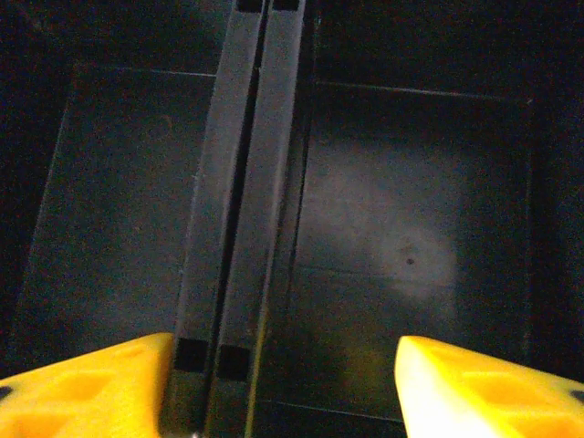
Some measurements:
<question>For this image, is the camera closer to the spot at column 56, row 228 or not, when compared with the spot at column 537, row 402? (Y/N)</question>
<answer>N</answer>
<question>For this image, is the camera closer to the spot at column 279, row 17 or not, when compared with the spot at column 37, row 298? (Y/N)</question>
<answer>Y</answer>
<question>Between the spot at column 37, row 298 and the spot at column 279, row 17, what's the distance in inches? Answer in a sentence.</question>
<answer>That's roughly 6.3 in.</answer>
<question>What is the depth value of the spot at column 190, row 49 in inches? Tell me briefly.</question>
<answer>6.6 in, roughly.</answer>
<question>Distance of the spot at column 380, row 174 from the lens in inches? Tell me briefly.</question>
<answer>Roughly 6.4 in from the viewpoint.</answer>
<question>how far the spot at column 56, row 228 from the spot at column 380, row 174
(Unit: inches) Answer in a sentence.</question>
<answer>The distance is about 6.1 in.</answer>
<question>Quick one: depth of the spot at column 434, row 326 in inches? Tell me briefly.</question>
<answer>5.9 in, roughly.</answer>
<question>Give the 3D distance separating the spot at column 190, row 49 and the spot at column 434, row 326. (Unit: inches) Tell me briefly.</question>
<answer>Around 6.5 in, point to point.</answer>
